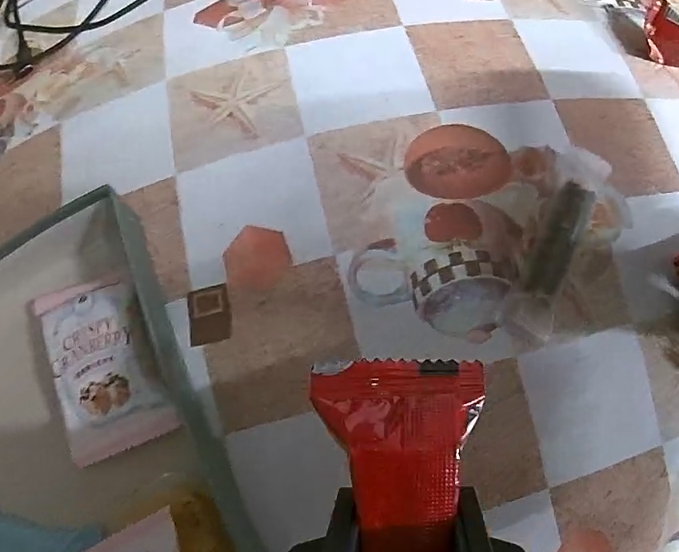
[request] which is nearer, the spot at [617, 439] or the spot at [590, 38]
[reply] spot at [617, 439]
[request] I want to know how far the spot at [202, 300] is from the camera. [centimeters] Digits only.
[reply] 21.6
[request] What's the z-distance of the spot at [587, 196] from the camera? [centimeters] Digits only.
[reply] 22.4
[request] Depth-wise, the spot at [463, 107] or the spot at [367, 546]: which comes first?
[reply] spot at [367, 546]
